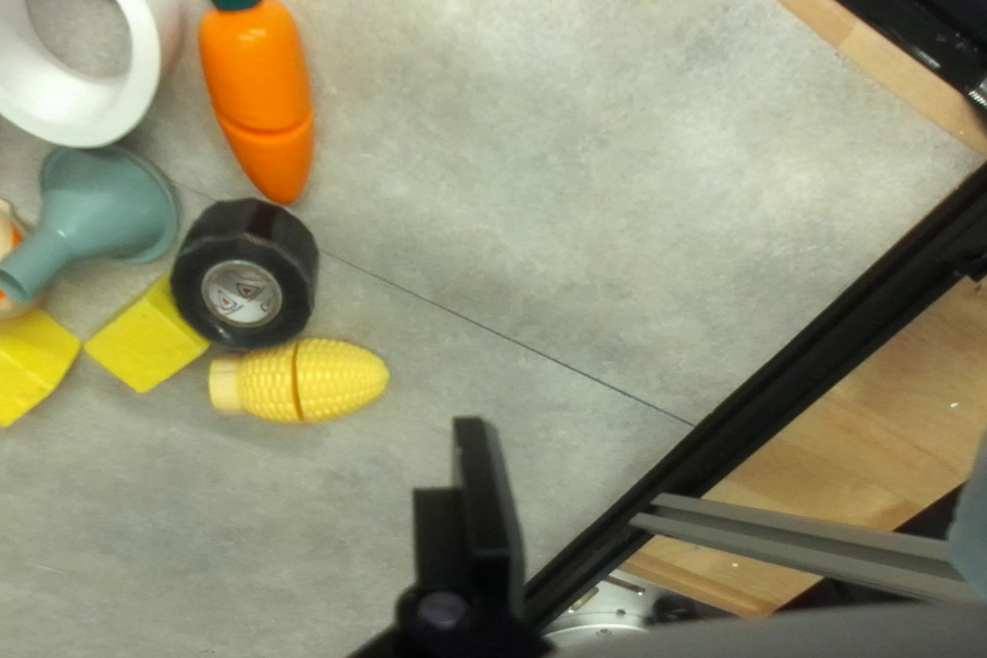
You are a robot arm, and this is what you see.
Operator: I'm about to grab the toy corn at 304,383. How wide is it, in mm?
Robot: Maybe 37 mm.
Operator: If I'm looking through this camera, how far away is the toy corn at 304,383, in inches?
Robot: 14.5 in, roughly.
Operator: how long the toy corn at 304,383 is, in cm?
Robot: Approximately 8.0 cm.
